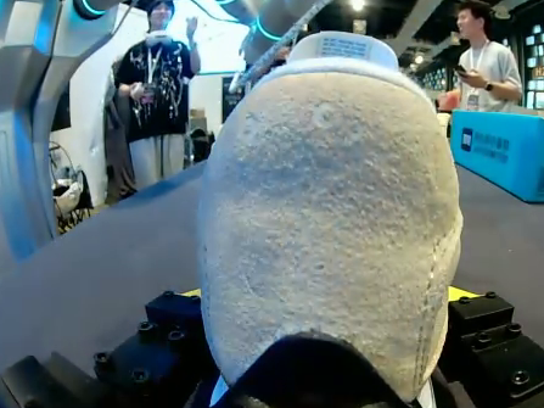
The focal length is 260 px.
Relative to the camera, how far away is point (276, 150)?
0.053 metres

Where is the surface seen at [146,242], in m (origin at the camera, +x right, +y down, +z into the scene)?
(-0.130, 0.040, 0.239)

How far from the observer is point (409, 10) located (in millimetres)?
4127

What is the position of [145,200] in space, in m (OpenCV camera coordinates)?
(-0.197, -0.003, 0.361)

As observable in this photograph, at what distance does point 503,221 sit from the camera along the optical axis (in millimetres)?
217

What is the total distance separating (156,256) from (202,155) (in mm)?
3573

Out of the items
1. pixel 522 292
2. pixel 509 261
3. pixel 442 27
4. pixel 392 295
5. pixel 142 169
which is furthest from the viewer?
pixel 442 27

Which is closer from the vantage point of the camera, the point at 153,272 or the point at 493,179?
the point at 153,272

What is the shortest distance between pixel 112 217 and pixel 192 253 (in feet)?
0.561

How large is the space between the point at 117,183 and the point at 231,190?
3123 mm

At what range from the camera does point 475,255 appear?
172mm

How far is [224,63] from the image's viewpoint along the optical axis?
1.710 meters

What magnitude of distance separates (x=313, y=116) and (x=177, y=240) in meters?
0.226

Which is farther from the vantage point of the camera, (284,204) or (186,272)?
(186,272)

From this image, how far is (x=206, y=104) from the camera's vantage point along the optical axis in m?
3.786

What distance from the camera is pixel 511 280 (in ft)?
0.417

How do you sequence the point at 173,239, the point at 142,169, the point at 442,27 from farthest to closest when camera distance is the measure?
1. the point at 442,27
2. the point at 142,169
3. the point at 173,239

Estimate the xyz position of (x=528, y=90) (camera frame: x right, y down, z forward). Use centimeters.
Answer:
(589.5, -269.3, 326.3)

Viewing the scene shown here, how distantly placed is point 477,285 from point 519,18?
23.973 ft

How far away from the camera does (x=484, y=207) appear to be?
0.259m

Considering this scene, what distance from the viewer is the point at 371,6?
14.548 feet

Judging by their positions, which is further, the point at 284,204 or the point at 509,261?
the point at 509,261

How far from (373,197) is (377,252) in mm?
11
